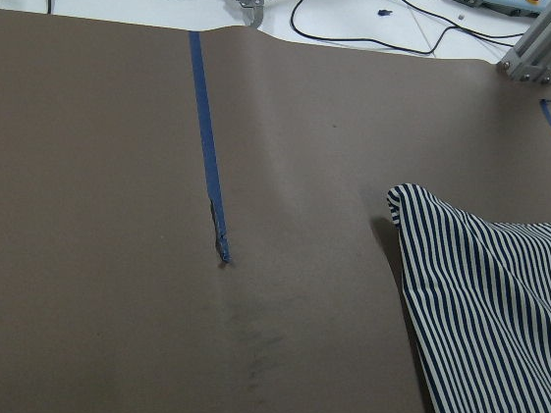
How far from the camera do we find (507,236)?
389mm

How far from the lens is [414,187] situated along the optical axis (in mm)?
371

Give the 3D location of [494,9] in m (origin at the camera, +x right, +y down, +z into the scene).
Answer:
(0.408, -0.368, 0.868)

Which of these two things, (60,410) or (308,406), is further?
(308,406)

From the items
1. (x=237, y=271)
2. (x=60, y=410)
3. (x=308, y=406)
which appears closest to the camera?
(x=60, y=410)

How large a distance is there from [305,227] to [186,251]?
3.75 inches

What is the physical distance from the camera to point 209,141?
0.374 metres

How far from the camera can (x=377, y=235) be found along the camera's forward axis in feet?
1.215

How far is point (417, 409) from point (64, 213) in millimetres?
267

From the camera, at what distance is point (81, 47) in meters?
0.394

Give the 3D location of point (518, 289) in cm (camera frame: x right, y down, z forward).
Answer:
(18.7, 6.5, 35.6)

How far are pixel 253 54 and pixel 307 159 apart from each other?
0.430 feet

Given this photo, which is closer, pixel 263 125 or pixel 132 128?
pixel 132 128

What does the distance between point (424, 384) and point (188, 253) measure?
7.22 inches

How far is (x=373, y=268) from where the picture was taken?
35.1 centimetres

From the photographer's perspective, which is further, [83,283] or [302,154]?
[302,154]

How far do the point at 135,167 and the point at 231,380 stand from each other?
6.67 inches

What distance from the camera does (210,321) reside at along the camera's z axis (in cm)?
29.0

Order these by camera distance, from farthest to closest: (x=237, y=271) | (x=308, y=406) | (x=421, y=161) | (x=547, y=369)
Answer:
(x=421, y=161) → (x=547, y=369) → (x=237, y=271) → (x=308, y=406)

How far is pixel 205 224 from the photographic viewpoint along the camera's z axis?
330 millimetres

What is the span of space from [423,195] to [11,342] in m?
0.305

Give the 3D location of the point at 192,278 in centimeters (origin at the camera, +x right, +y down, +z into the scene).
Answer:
(-5.6, 4.8, 30.3)

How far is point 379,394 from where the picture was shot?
0.294m
